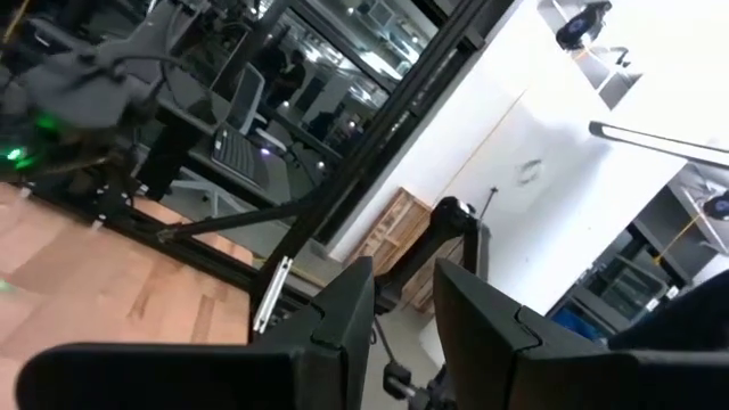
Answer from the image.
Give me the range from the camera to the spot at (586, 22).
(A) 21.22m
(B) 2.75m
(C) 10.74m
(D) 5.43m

(B)

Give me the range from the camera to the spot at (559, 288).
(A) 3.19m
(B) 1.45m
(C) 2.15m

(A)

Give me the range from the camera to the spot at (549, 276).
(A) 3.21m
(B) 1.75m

(A)

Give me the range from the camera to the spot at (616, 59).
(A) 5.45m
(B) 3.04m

(B)

